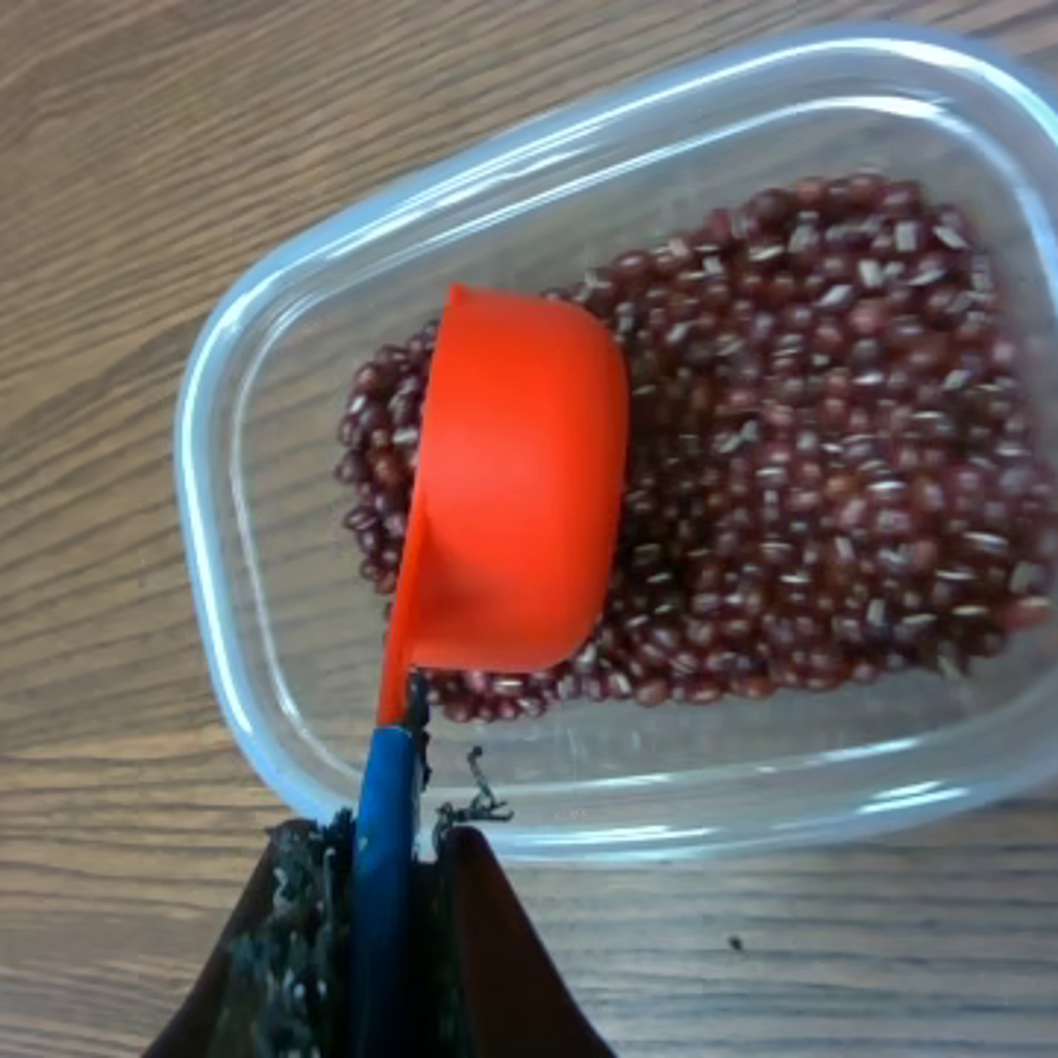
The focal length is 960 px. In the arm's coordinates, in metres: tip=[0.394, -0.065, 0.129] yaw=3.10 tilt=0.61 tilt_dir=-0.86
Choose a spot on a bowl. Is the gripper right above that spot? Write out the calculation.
Bowl: pixel (618, 186)
Going straight down, the gripper lands at: (654, 694)
Error right in the image ≈ 0.002 m
Error up in the image ≈ 0.093 m
Image right, in the arm's axes = (cos(yaw), sin(yaw)) = (cos(3.10), sin(3.10)) = (-0.999, 0.042)
Image up, in the arm's axes = (-sin(yaw), cos(yaw)) = (-0.042, -0.999)
Move = error right × image right + error up × image up = 0.002 × (-0.999, 0.042) + 0.093 × (-0.042, -0.999) = (-0.006, -0.093) m
Goal = tip + move = (0.394, -0.065) + (-0.006, -0.093) = (0.388, -0.158) m
Length of the move = √((-0.006)² + (-0.093)²) = 0.093 m
Lined up (within 0.02 m)? 0.093 ≥ 0.02, so no
